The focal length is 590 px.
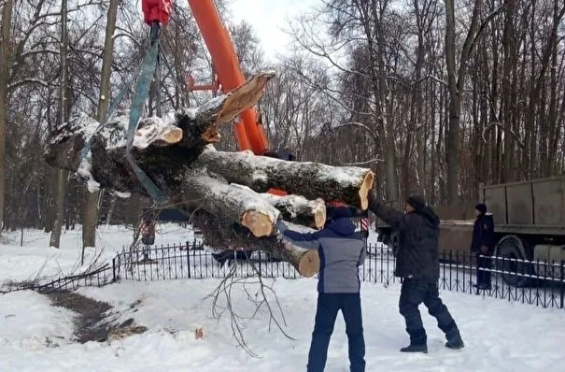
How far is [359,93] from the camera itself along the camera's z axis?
79.5 ft

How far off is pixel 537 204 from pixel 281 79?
33.3 meters

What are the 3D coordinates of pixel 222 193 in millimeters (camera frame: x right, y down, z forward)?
(-581, 68, 5719)

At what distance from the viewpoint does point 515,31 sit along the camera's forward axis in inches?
893

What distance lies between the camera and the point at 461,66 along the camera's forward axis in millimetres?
16953

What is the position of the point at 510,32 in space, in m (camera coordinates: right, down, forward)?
(8.44, -5.69, 21.77)

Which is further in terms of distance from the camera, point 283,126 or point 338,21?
point 283,126

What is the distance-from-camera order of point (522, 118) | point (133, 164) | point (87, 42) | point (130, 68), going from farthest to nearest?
1. point (522, 118)
2. point (87, 42)
3. point (130, 68)
4. point (133, 164)

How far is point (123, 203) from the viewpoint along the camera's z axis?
1344 inches

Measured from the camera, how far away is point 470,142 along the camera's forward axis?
31531 millimetres

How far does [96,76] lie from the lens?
1908cm

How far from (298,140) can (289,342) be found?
122ft

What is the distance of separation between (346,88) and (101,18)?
1007 cm

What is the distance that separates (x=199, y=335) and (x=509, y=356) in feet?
10.8

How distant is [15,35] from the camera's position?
20.4m

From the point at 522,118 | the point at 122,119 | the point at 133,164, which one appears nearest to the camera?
the point at 133,164

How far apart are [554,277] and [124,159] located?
5.97m

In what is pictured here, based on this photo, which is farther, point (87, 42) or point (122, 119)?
point (87, 42)

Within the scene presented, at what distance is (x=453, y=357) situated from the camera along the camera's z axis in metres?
5.83

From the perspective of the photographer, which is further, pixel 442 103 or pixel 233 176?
pixel 442 103

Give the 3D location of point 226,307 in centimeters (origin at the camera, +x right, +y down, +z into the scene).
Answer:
(-77, 167, 809)

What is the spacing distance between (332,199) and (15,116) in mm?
26245

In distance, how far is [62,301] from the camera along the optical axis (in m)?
10.2
